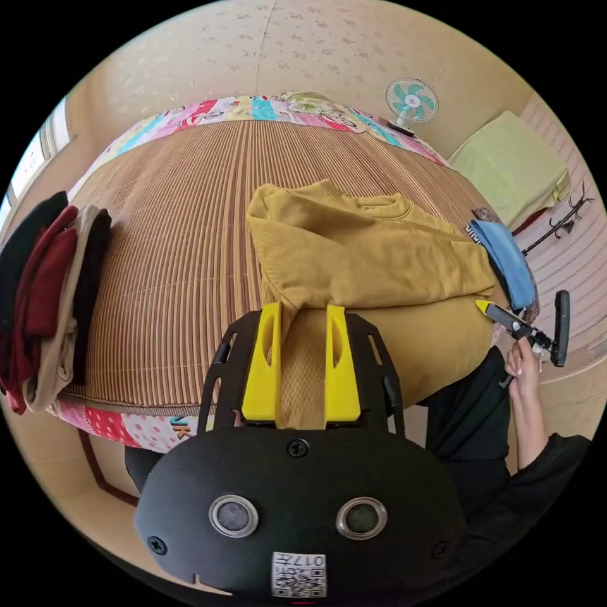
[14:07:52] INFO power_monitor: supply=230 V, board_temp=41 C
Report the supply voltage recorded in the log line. 230 V
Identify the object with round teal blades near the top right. It is an electric fan.
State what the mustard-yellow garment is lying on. The mustard-yellow garment is lying on a brown striped mat on the bed.
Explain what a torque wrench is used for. A torque wrench is used to tighten a bolt or nut to a specific torque.
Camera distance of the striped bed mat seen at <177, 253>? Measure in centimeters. 18
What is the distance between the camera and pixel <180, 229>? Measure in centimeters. 20
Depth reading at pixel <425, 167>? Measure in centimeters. 48
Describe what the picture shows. A fisheye view from a gripper with yellow fingers shows a mustard-yellow sweatshirt on a bed, with folded clothes to the left and a person's hand holding a similar tool at the right.
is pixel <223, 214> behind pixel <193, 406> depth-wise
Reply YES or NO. YES
